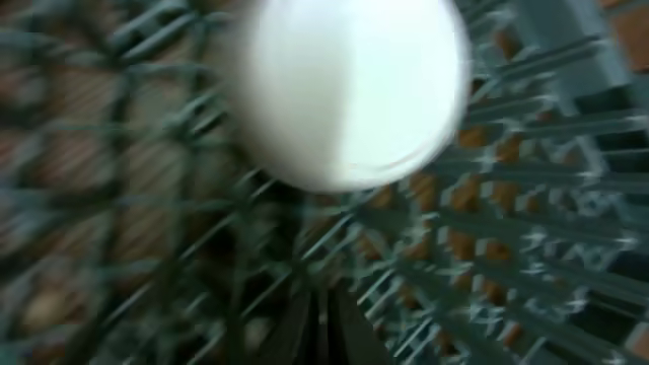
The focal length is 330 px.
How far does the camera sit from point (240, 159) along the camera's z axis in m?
0.20

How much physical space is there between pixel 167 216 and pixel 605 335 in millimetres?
334

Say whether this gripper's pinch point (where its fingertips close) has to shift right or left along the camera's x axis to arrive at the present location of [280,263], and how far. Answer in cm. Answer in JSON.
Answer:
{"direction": "left", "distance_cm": 2.6}

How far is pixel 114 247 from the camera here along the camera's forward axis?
0.600 ft

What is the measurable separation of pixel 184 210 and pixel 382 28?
5.78 inches

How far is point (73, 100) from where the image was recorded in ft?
0.58

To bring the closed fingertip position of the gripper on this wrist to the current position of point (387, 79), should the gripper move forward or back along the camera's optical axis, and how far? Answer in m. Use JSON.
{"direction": "forward", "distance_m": 0.027}

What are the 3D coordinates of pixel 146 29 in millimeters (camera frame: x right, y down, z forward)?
(-100, -86, 186)

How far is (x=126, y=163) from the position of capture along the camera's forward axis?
0.606 ft

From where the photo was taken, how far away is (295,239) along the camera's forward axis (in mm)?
214

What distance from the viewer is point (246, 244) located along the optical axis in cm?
20.4

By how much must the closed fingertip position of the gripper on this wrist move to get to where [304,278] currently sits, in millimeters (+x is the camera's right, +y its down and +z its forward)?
(-11, 29, 120)

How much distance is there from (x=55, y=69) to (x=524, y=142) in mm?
317

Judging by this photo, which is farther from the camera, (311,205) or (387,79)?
(311,205)

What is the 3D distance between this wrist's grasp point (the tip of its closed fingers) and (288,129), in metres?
0.06

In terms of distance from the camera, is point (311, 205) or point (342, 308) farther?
point (311, 205)

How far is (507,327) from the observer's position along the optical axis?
10.62 inches

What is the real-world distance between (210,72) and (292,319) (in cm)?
17.0

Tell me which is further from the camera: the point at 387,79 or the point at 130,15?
the point at 130,15

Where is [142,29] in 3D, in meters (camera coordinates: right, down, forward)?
(-0.102, -0.086, 0.185)

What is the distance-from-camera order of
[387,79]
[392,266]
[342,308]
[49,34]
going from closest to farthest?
1. [342,308]
2. [387,79]
3. [49,34]
4. [392,266]

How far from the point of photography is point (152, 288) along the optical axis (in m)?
0.19

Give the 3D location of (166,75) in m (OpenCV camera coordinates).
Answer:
(-0.089, -0.061, 0.189)

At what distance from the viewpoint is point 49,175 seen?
0.17 m

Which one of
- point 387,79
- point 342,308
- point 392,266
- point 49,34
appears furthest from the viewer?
point 392,266

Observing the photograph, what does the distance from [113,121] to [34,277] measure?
0.300ft

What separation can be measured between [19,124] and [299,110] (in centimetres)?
15.9
